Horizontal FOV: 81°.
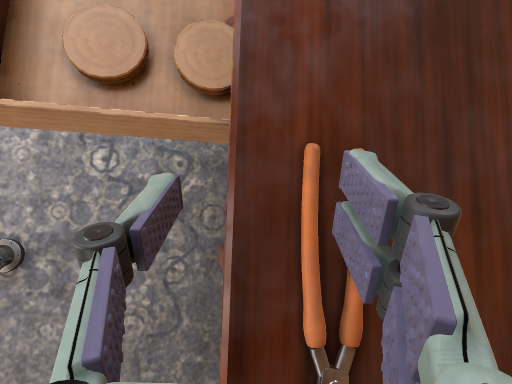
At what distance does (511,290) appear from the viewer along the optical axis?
0.947ft

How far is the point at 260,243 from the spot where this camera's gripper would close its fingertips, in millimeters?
126

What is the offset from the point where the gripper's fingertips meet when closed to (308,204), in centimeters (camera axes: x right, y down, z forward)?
(4.3, 0.4, 11.8)

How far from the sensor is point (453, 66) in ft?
1.01

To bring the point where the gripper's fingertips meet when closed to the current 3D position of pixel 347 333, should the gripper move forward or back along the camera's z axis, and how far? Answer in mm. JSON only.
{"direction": "forward", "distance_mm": 110}

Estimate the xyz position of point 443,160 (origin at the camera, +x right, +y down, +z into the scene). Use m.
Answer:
(0.184, -0.031, 0.292)

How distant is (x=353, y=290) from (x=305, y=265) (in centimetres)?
4.6

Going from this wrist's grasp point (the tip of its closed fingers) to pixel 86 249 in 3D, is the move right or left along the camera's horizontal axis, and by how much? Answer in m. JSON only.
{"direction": "left", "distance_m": 0.051}

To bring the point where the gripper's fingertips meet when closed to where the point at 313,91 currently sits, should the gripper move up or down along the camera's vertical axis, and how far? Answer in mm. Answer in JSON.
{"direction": "up", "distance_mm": 100}

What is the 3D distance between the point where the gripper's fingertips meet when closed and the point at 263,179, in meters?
0.13

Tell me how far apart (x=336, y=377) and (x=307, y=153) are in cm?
18.3

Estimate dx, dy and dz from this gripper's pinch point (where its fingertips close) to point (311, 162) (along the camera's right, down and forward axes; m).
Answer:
(0.046, -0.032, 0.123)

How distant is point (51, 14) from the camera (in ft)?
1.13

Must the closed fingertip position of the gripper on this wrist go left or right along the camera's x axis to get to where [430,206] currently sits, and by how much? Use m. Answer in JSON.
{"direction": "right", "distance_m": 0.048}

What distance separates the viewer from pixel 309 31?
0.28m

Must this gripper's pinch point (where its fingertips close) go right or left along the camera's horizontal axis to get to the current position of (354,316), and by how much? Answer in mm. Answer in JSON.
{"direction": "right", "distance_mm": 79}

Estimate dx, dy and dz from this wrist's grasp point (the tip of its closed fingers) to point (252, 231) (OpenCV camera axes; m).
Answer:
(-0.004, 0.027, 0.121)

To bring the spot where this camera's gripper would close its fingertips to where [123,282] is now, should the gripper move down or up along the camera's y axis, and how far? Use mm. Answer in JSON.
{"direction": "down", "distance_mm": 22}

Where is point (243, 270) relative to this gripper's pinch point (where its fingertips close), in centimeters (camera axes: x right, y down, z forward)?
(-1.2, 5.8, 11.6)
